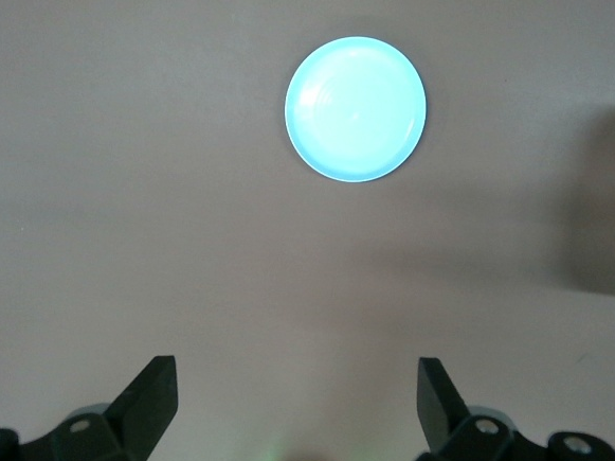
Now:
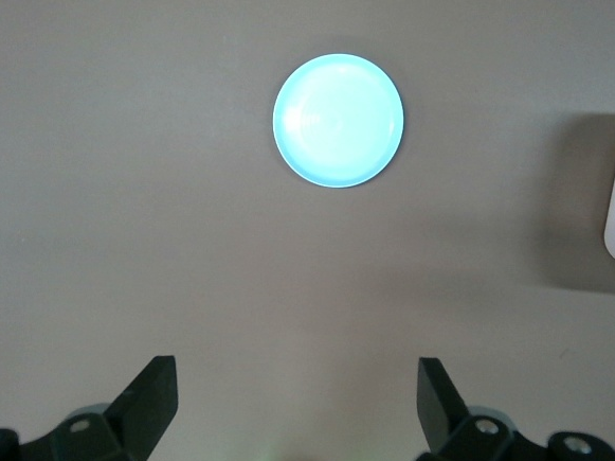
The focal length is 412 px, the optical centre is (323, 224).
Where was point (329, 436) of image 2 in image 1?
[337, 433]
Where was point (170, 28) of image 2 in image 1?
[175, 3]
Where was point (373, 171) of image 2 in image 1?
[391, 165]
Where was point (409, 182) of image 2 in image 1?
[428, 177]
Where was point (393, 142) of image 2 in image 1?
[413, 134]
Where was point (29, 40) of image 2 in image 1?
[21, 14]
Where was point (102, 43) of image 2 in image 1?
[100, 20]
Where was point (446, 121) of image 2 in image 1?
[471, 112]
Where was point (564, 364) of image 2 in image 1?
[583, 369]
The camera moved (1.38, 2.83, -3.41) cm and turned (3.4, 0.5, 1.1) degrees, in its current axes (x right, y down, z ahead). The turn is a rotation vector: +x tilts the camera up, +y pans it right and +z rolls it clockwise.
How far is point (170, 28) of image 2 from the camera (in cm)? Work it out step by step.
Match in image 1: (175, 3)
Lens distortion: small
With the camera's turn undone = (175, 3) rotated by (-3.4, -0.5, -1.1) degrees = (171, 36)
Shift in y = 36 - 28 = 8 px, too small to triangulate
Estimated depth ≈ 59.5 cm
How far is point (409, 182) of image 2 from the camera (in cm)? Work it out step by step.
Match in image 1: (428, 177)
Lens distortion: small
With the camera's turn undone = (428, 177) rotated by (-3.4, -0.5, -1.1) degrees = (423, 200)
Shift in y = 200 - 182 = 18 px
Pixels from centre = 200 - 224 = -24 px
Depth = (focal length × move down - pixels from centre × move ahead) / shift = (412 × 2.83 - (-24) × (-3.41)) / 18 = (1165.96 - 81.84) / 18 = 1084.12 / 18 = 60.2 cm
